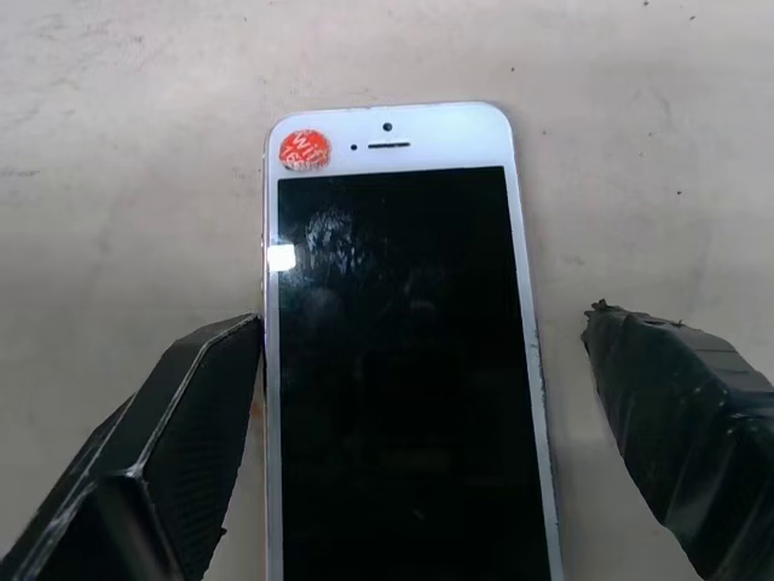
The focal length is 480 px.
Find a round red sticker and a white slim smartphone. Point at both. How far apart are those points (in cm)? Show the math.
Round red sticker: pixel (305, 150), depth ≈ 10.5 cm
White slim smartphone: pixel (364, 481), depth ≈ 8.9 cm
Offset in the image plane ≈ 6.8 cm
Depth offset = 10.5 - 8.9 = 1.6 cm
Distance = √(offset in the image plane² + depth offset²) = √(6.8² + 1.6²) = 7.0 cm
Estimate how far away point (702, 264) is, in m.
0.103
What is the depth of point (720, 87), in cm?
11.1
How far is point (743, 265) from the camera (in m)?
0.102
